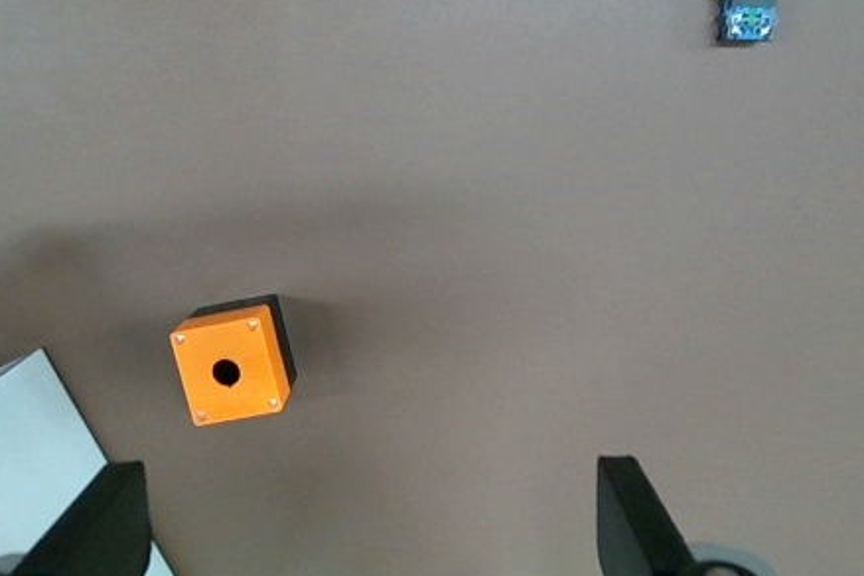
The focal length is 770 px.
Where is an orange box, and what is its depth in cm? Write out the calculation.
Pixel: (231, 350)
Edge pixels: (180, 375), (289, 348)
Apparent size = √((289 - 180)² + (375 - 348)²) = 112 px
Actual size ≈ 8.6 cm
Depth = focal length × actual size / apparent size = 770 × 8.6 / 112 = 59.1 cm
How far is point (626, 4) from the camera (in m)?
0.584
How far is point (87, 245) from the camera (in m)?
0.636
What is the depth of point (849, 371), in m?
0.625
